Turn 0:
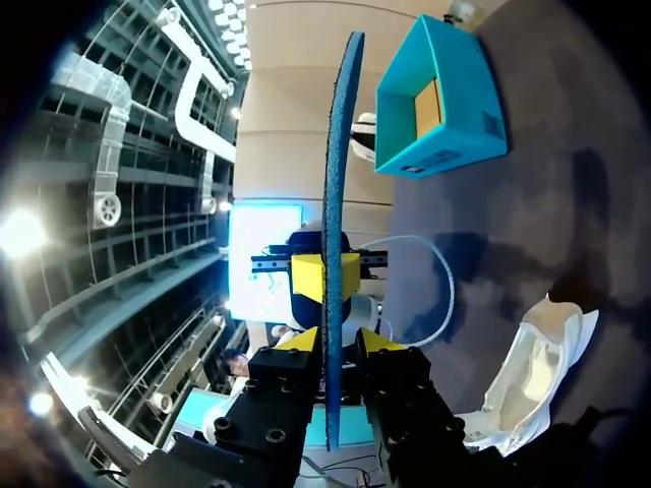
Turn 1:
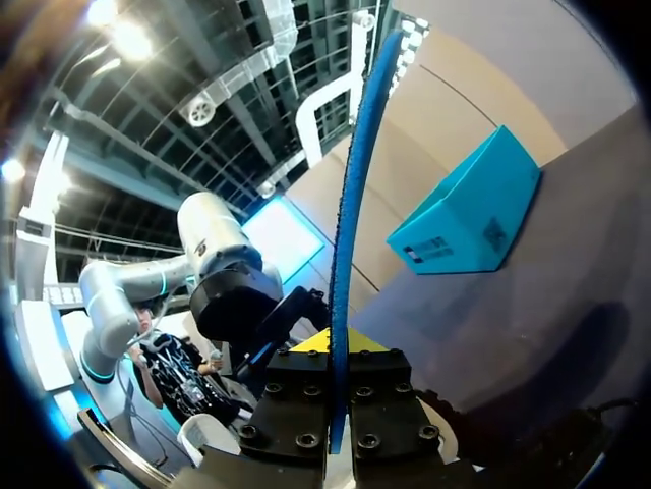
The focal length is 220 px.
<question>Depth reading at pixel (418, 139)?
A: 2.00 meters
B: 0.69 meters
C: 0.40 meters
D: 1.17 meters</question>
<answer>A</answer>
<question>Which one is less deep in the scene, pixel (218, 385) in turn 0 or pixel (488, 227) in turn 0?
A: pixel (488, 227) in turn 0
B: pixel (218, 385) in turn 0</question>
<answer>A</answer>
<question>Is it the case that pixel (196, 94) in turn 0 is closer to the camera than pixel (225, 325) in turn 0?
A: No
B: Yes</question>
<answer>B</answer>
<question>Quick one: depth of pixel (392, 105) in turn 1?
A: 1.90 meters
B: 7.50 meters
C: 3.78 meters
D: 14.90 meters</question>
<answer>A</answer>
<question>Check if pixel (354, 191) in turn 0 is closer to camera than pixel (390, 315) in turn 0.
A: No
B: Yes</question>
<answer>A</answer>
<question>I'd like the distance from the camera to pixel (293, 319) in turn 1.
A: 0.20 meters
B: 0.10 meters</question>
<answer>A</answer>
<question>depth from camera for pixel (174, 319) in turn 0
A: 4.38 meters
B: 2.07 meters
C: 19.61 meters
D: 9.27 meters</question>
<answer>A</answer>
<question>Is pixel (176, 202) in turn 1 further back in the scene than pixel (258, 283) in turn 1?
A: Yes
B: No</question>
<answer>A</answer>
